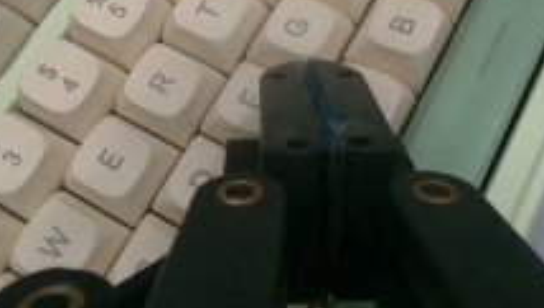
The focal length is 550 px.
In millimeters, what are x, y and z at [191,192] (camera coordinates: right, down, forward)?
(-15, 7, 104)

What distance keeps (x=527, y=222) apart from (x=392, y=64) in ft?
0.132

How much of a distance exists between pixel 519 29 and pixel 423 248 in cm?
6.4

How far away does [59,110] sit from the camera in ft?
0.362

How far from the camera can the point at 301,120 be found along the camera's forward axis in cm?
8.7

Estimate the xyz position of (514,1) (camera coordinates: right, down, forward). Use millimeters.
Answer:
(50, -31, 112)

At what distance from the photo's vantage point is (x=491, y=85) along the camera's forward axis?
0.106 m

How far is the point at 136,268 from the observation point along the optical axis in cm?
10.1

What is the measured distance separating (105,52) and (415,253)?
0.079m

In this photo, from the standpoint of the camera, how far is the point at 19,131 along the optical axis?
0.359ft

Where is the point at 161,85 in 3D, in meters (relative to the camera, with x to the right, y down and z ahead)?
(-0.022, -0.014, 0.113)

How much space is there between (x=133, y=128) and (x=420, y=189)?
0.060m

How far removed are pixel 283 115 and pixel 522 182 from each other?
0.169 feet

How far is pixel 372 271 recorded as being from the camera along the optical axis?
0.086 metres

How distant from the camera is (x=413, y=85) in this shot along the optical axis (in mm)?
111

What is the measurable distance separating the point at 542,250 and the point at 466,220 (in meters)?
0.063

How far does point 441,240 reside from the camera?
0.220 feet

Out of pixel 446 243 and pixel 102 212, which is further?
pixel 102 212

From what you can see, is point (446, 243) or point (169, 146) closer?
point (446, 243)

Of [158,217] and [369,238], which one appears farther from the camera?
[158,217]

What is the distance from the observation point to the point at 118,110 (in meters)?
0.116
